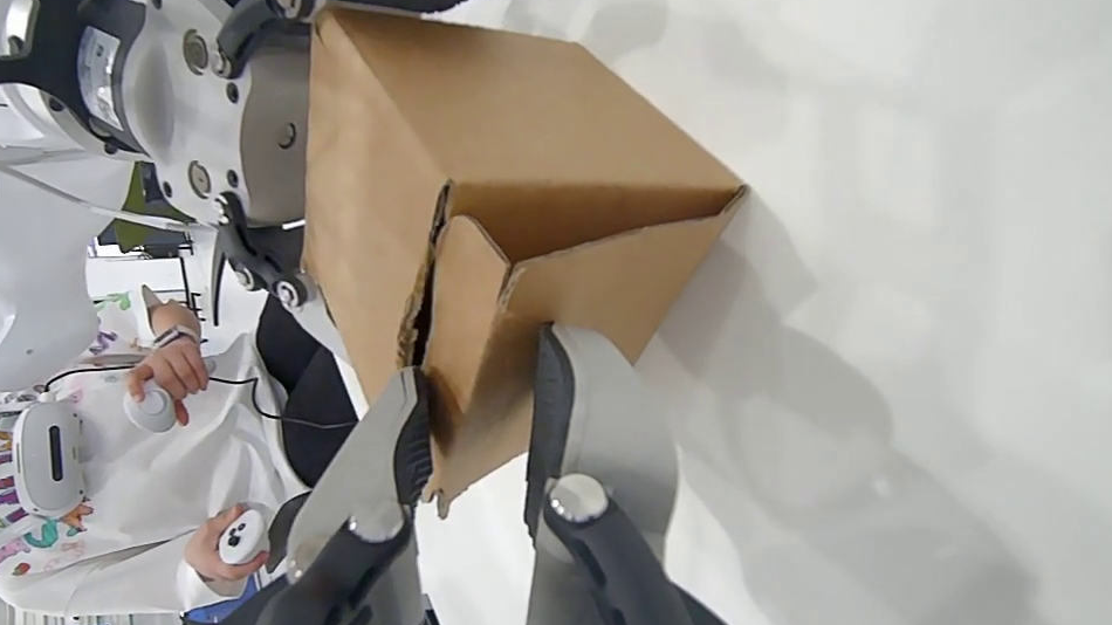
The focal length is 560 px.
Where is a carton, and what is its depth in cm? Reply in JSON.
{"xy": [489, 186], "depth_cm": 10.2}
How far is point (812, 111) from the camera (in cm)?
11.6
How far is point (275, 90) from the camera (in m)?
0.160
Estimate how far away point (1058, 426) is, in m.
0.088
